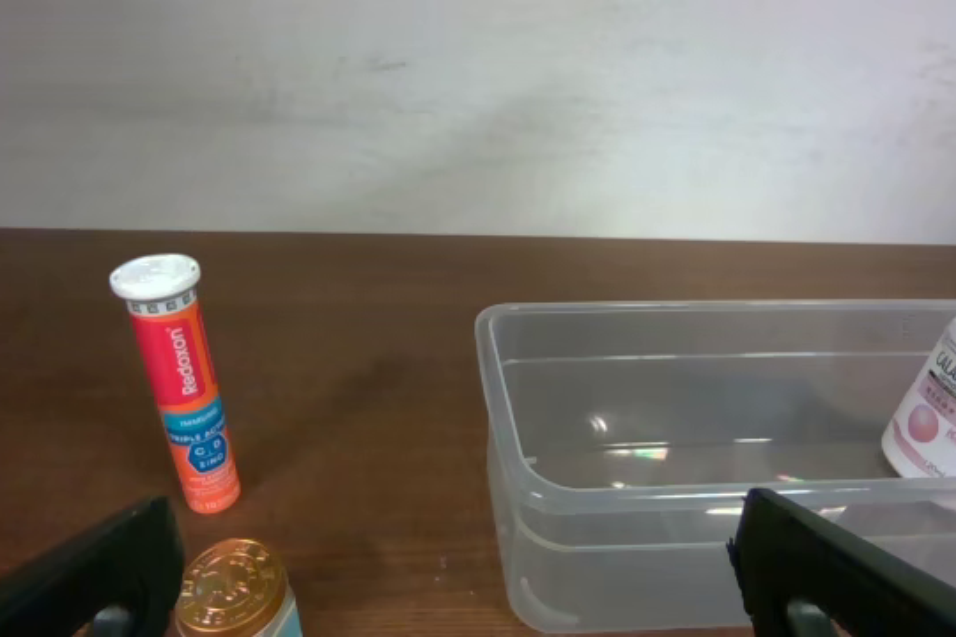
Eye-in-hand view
**Question:** To push the gold-lidded jar at pixel (236, 598) out of the shot without it ever being centred, should the camera turn left or right?
**Answer:** right

**Question:** If this photo were printed on thin paper, held up to a light and viewed from the back, on which side would the container at pixel (668, 406) be: left or right?
**Answer:** left

**Question:** Suppose a robot must pull the gold-lidded jar at pixel (236, 598), not push it, so it lines up with the image centre. Which side of the gold-lidded jar at pixel (236, 598) should the gripper hold, left or right?
**Answer:** right

**Question:** With image rows numbered from the top starting at zero, is the row number of the gold-lidded jar at pixel (236, 598) larger than that of the bottle at pixel (955, 434)?
**Answer:** yes

**Question:** If this photo were cut into a left photo and a right photo, which one, left or right, would the container at pixel (668, 406) mostly fit into?
**Answer:** right

